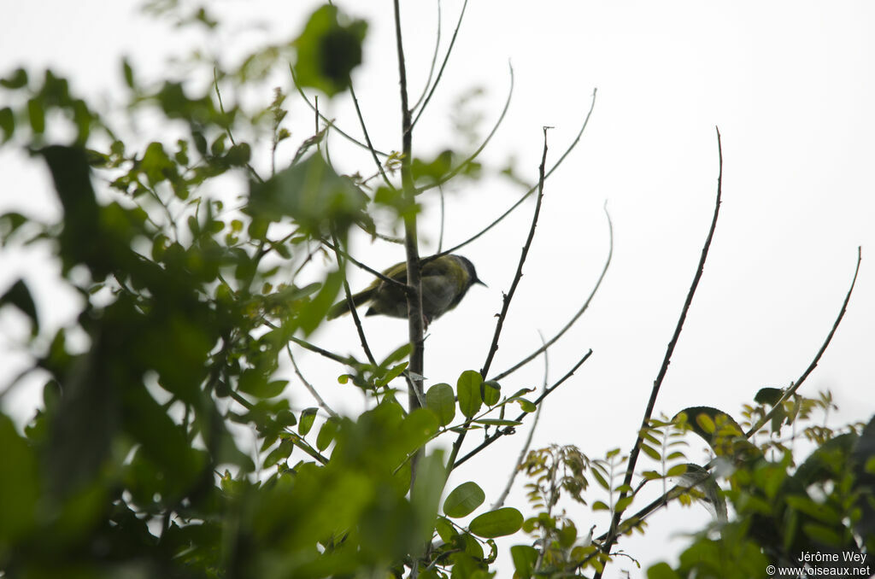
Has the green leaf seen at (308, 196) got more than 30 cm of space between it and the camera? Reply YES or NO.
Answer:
YES
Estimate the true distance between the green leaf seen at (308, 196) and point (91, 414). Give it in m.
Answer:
It comes to 0.157 m.
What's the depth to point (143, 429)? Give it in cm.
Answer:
Estimated at 43.8 cm.
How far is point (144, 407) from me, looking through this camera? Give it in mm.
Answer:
Maybe 438 mm.
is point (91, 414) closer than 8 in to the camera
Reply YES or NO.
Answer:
NO
